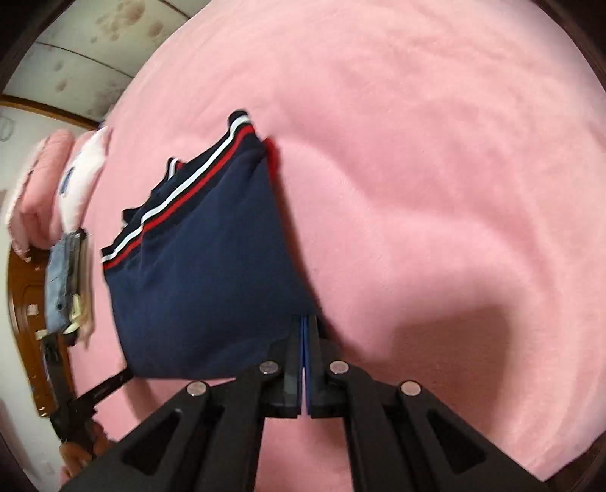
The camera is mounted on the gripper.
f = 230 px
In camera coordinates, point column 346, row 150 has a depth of 13.4 centimetres.
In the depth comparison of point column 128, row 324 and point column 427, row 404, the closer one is point column 427, row 404.
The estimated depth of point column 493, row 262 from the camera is 9.1 centimetres.
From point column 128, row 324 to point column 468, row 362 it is 34.0 centimetres.
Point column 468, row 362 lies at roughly 9.2 centimetres from the camera.
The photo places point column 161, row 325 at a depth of 18.6 centimetres.
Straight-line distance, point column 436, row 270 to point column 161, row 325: 22.7 centimetres.
